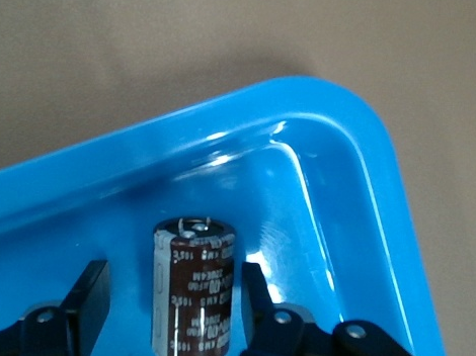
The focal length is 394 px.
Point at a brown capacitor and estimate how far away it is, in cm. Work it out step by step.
Pixel: (196, 290)
Endpoints: (153, 292), (231, 293)
Size in the image = √((231 - 153)² + (293 - 292)²) = 78 px
True size ≈ 2.7 cm
Distance = focal length × true size / size in the image = 394 × 2.7 / 78 = 13.6 cm
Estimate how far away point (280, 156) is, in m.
0.16
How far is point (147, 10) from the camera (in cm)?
14.8
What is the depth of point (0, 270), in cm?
15.0
